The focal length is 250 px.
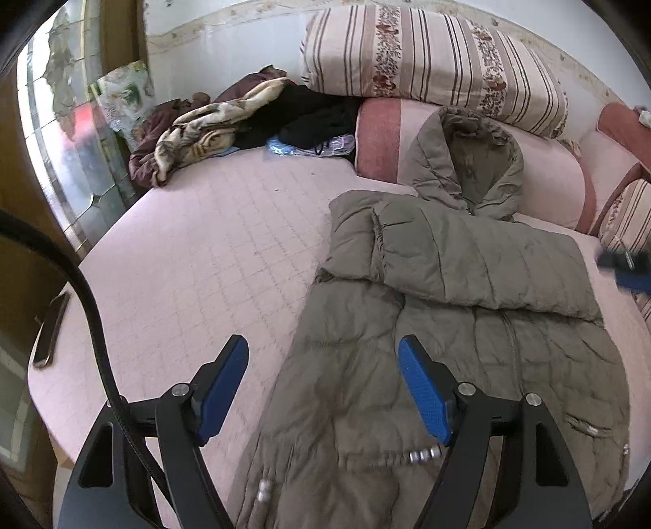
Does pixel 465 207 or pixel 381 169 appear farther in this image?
pixel 381 169

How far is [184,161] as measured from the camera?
58.1 cm

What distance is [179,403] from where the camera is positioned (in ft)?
0.20

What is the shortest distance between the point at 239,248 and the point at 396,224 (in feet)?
0.77

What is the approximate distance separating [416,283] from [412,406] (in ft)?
0.42

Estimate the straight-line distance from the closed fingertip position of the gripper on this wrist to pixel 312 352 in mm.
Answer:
92

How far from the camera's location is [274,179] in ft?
1.70

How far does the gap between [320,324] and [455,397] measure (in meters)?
0.17

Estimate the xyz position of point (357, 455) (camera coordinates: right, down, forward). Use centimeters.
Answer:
(2.5, 14.0, 15.2)

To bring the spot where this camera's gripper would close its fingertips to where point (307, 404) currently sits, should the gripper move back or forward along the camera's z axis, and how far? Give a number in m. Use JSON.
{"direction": "forward", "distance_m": 0.049}

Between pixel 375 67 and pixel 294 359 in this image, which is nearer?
pixel 294 359

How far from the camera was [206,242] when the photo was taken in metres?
0.38

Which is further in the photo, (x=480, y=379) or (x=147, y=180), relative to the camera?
(x=147, y=180)

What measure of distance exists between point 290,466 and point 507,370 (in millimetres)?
230

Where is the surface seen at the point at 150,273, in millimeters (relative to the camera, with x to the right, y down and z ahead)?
(-280, 4, 333)

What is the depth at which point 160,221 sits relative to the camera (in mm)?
432

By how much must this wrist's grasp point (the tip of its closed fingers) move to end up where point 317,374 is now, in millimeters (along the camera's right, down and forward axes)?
(-5, 53, 68)

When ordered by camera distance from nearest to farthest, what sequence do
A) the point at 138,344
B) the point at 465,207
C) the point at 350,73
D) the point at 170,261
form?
the point at 138,344, the point at 170,261, the point at 465,207, the point at 350,73

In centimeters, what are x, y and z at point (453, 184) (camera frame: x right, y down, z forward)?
(24.6, -16.5, 40.9)

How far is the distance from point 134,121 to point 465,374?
3.654 ft

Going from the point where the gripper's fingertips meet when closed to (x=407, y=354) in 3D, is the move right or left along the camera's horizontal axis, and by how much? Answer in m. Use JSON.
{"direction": "right", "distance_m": 0.037}

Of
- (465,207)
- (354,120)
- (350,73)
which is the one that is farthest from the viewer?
(354,120)

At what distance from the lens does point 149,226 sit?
0.42 metres

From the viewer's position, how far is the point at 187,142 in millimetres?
556

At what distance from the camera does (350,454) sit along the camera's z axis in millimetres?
152

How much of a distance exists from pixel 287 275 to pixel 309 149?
1.383 feet

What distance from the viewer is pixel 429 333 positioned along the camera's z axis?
23.2 centimetres
